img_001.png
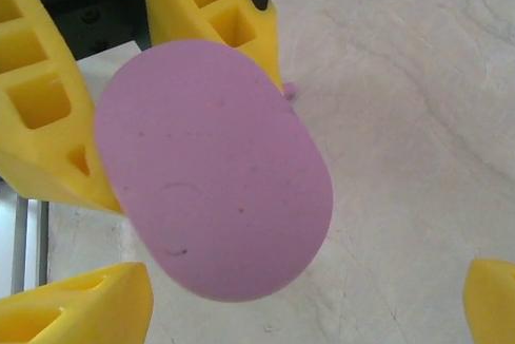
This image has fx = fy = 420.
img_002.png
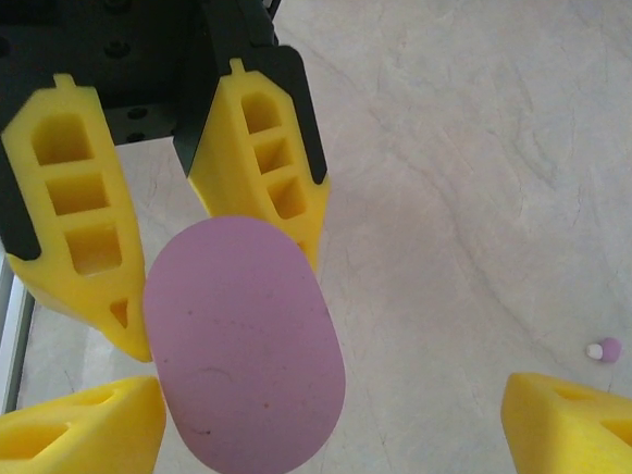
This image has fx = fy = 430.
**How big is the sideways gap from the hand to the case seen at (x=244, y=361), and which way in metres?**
left by 0.019 m

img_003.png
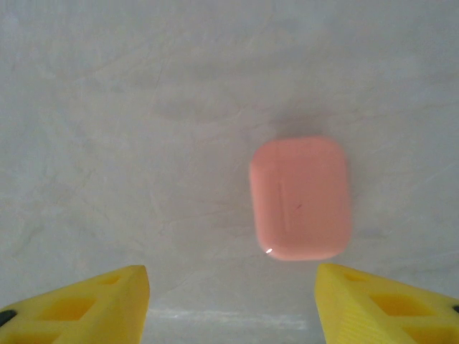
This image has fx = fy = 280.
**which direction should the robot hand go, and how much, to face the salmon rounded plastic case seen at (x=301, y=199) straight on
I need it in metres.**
right by 0.033 m, then up by 0.005 m

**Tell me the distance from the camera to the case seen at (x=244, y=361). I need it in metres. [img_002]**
0.091 m

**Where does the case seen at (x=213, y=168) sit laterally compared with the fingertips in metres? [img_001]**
left by 0.019 m

